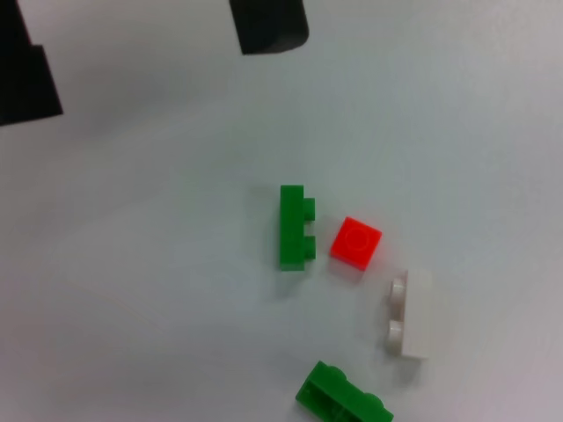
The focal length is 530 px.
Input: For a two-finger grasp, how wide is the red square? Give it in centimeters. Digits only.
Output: 1.5
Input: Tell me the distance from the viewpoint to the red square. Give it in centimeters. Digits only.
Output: 20.7
